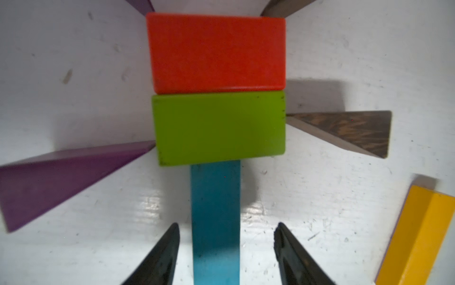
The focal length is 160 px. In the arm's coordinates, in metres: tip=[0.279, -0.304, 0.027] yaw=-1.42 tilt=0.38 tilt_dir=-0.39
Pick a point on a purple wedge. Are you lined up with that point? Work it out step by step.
Purple wedge: pixel (61, 178)
Where the gripper would land: (226, 229)
Gap right in the picture ≈ -0.071 m
Gap up in the picture ≈ 0.040 m
Picture right, in the arm's axes = (cos(yaw), sin(yaw)) = (cos(-1.42), sin(-1.42)) = (0.150, -0.989)
Picture up, in the arm's axes = (-sin(yaw), cos(yaw)) = (0.989, 0.150)
Move = gap right * picture right + gap up * picture up = -0.071 * (0.150, -0.989) + 0.040 * (0.989, 0.150) = (0.029, 0.076) m
New position = tip + move = (0.279, -0.304) + (0.029, 0.076) = (0.308, -0.228) m
Distance to move = sqrt(0.029^2 + 0.076^2) = 0.081 m
Lined up (within 0.02 m)? 0.081 >= 0.02, so no
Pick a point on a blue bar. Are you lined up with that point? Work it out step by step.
Blue bar: pixel (215, 217)
Where the gripper would land: (226, 229)
Gap right in the picture ≈ -0.006 m
Gap up in the picture ≈ 0.007 m
Picture right, in the arm's axes = (cos(yaw), sin(yaw)) = (cos(-1.42), sin(-1.42)) = (0.150, -0.989)
Picture up, in the arm's axes = (-sin(yaw), cos(yaw)) = (0.989, 0.150)
Move = gap right * picture right + gap up * picture up = -0.006 * (0.150, -0.989) + 0.007 * (0.989, 0.150) = (0.006, 0.007) m
New position = tip + move = (0.279, -0.304) + (0.006, 0.007) = (0.285, -0.297) m
Distance to move = sqrt(0.006^2 + 0.007^2) = 0.009 m
Lined up (within 0.02 m)? 0.009 < 0.02, so yes
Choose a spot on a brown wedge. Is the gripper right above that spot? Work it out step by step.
Brown wedge: pixel (349, 131)
Where the gripper would land: (226, 229)
Gap right in the picture ≈ 0.064 m
Gap up in the picture ≈ 0.055 m
Picture right, in the arm's axes = (cos(yaw), sin(yaw)) = (cos(-1.42), sin(-1.42)) = (0.150, -0.989)
Picture up, in the arm's axes = (-sin(yaw), cos(yaw)) = (0.989, 0.150)
Move = gap right * picture right + gap up * picture up = 0.064 * (0.150, -0.989) + 0.055 * (0.989, 0.150) = (0.064, -0.055) m
New position = tip + move = (0.279, -0.304) + (0.064, -0.055) = (0.343, -0.359) m
Distance to move = sqrt(0.064^2 + (-0.055)^2) = 0.084 m
Lined up (within 0.02 m)? 0.084 >= 0.02, so no
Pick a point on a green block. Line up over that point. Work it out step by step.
Green block: pixel (219, 128)
Where the gripper would land: (226, 229)
Gap right in the picture ≈ -0.005 m
Gap up in the picture ≈ 0.057 m
Picture right, in the arm's axes = (cos(yaw), sin(yaw)) = (cos(-1.42), sin(-1.42)) = (0.150, -0.989)
Picture up, in the arm's axes = (-sin(yaw), cos(yaw)) = (0.989, 0.150)
Move = gap right * picture right + gap up * picture up = -0.005 * (0.150, -0.989) + 0.057 * (0.989, 0.150) = (0.056, 0.013) m
New position = tip + move = (0.279, -0.304) + (0.056, 0.013) = (0.335, -0.291) m
Distance to move = sqrt(0.056^2 + 0.013^2) = 0.057 m
Lined up before moving (within 0.02 m)? 0.057 >= 0.02, so no
